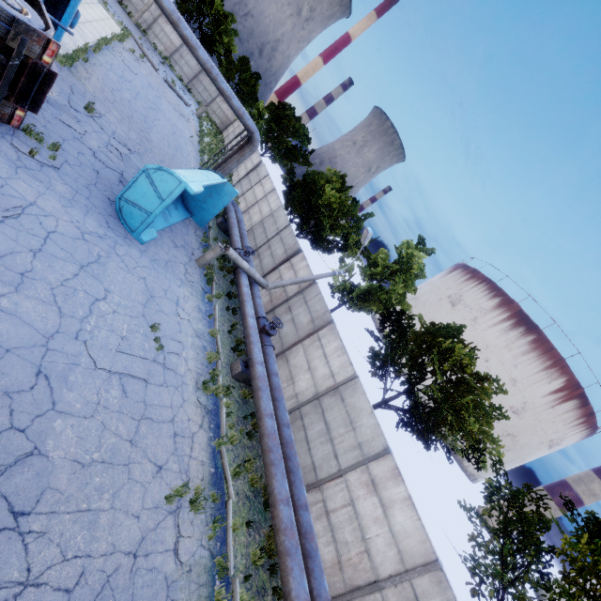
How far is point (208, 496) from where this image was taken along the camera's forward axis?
24.5ft

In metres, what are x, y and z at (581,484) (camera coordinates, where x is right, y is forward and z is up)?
(44.31, 47.34, -28.92)

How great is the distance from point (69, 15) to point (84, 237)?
9558mm

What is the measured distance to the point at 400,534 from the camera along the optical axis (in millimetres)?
8609

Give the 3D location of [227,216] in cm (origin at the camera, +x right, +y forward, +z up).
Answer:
(-450, 1859, 520)

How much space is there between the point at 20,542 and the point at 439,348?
15.0 metres

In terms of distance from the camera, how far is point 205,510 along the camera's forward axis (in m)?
7.21

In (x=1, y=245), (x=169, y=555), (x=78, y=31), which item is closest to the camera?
(x=169, y=555)

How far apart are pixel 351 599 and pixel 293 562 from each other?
10.2 feet

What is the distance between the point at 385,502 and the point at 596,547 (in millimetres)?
4954

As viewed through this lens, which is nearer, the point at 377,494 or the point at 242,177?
the point at 377,494

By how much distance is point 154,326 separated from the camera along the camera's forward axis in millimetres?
8938

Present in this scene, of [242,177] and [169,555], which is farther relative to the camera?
[242,177]

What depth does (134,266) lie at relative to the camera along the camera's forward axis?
32.6ft

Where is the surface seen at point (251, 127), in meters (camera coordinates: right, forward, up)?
(-2.78, 16.92, 9.76)

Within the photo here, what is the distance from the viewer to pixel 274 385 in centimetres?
1116

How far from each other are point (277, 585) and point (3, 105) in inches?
572

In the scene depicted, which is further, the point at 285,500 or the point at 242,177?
the point at 242,177

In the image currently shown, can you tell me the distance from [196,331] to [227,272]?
5932 mm

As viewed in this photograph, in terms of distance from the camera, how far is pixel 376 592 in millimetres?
8250

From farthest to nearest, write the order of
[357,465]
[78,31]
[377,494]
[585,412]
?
[585,412], [78,31], [357,465], [377,494]

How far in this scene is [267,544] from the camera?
27.1ft

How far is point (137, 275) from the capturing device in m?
9.80
